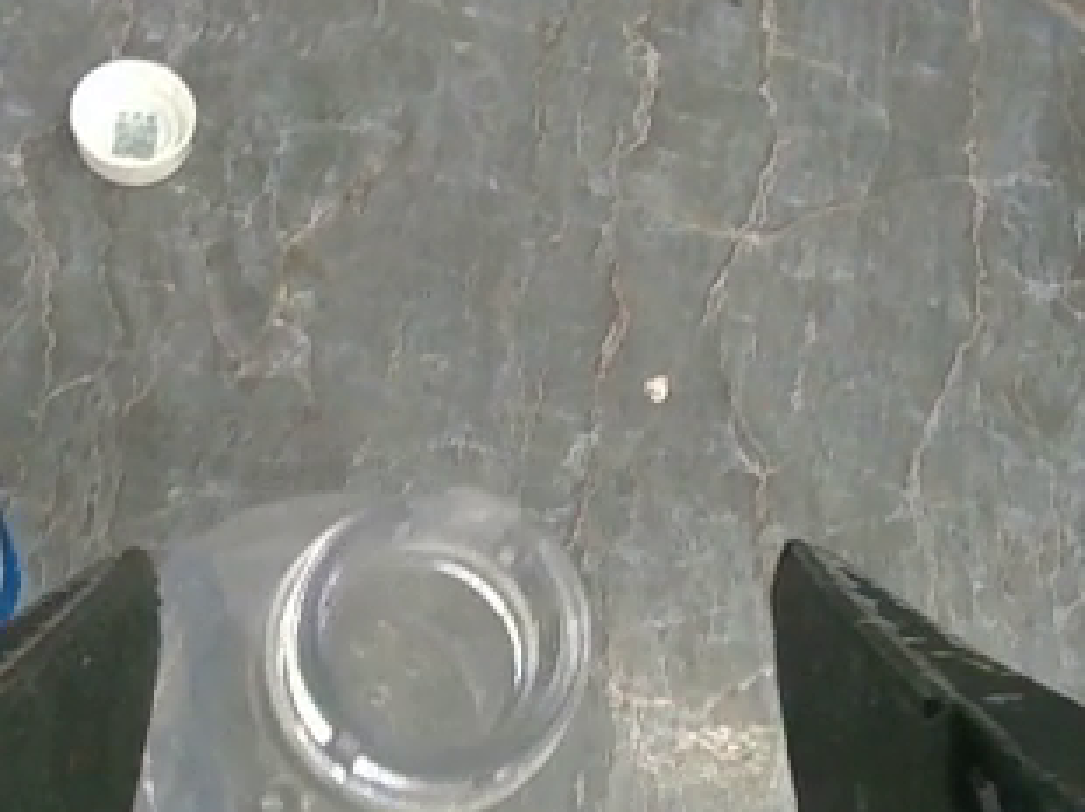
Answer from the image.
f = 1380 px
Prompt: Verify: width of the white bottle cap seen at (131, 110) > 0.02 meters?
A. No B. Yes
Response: B

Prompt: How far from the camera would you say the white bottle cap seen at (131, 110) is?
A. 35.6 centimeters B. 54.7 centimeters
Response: A

